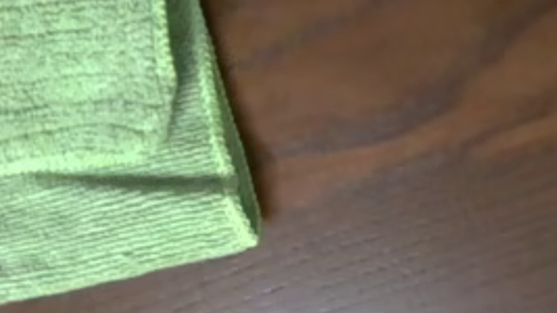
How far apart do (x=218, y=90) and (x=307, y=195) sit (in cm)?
4.2

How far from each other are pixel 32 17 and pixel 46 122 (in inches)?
1.29

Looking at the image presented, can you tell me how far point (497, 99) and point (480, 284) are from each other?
57 mm

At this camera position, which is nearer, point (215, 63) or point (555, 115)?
point (555, 115)

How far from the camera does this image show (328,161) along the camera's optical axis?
0.211 meters

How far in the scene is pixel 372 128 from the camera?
20.6cm

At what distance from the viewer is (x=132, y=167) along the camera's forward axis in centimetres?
22.6

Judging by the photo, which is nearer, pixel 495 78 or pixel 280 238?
pixel 495 78

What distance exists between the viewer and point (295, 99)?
21.2 centimetres

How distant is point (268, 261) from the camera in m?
0.219

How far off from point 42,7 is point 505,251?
0.159 m

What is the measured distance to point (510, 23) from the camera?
0.194m

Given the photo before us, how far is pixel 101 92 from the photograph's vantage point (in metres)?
0.223

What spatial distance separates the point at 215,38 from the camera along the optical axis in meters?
0.217

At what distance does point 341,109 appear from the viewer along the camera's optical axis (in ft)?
0.684

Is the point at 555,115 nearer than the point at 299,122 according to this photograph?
Yes

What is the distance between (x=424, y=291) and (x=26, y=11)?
0.489ft

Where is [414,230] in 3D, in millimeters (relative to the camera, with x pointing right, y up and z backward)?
(42, -23, -205)

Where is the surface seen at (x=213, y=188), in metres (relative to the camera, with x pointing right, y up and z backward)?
(-0.019, -0.010, -0.216)

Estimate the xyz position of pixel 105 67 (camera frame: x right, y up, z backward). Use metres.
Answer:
(-0.052, 0.027, -0.220)
